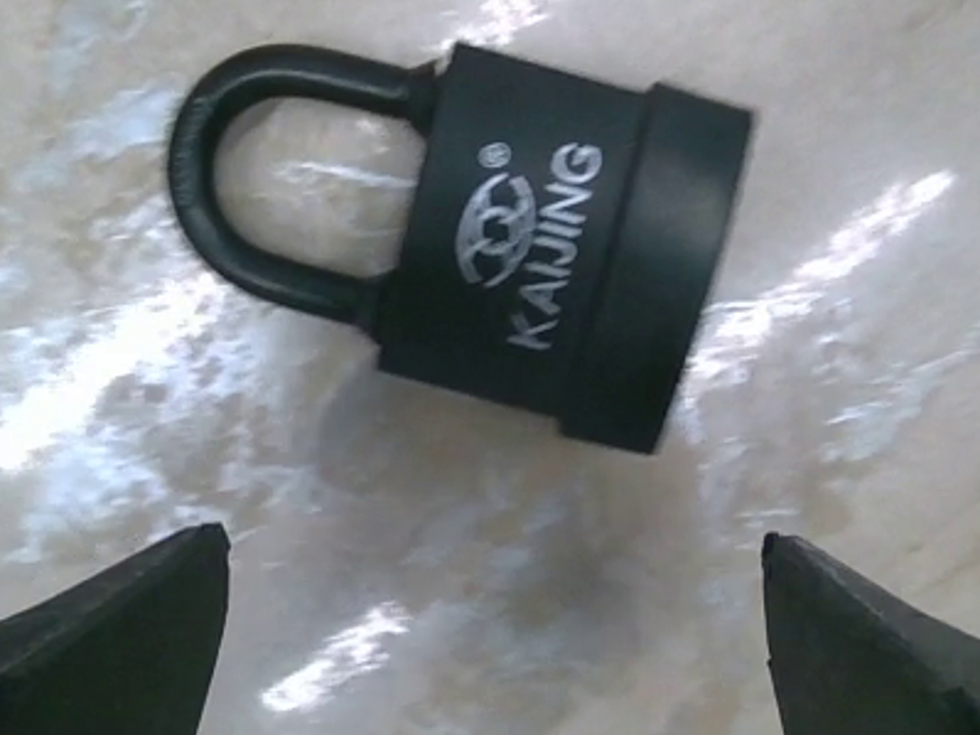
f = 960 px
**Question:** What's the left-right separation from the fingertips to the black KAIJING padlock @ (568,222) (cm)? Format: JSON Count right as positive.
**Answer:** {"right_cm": 1.2}

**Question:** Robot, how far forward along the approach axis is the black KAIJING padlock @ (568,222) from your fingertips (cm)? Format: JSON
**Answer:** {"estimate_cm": 3.3}

